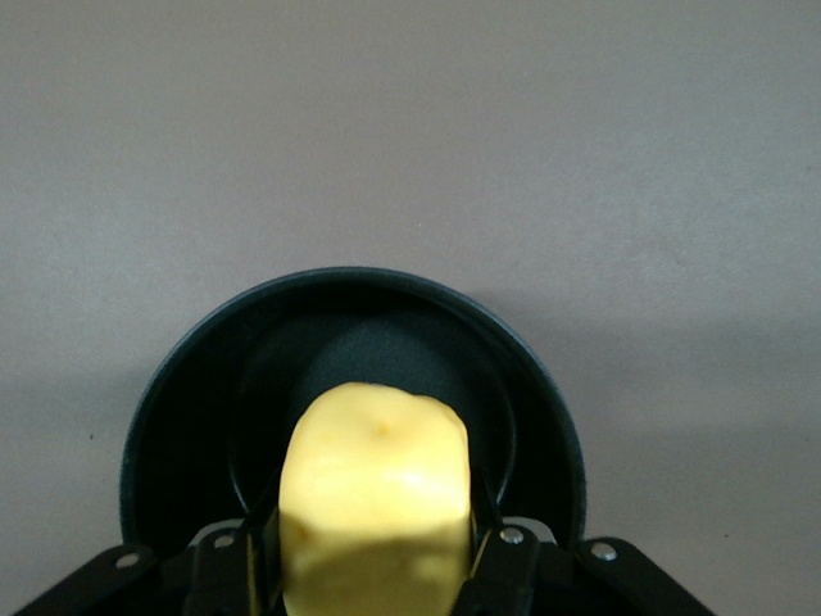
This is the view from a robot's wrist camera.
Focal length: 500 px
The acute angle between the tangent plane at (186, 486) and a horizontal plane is 86°.
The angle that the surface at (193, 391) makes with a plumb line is 1°.
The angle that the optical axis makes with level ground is 89°.
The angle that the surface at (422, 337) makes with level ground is 10°.
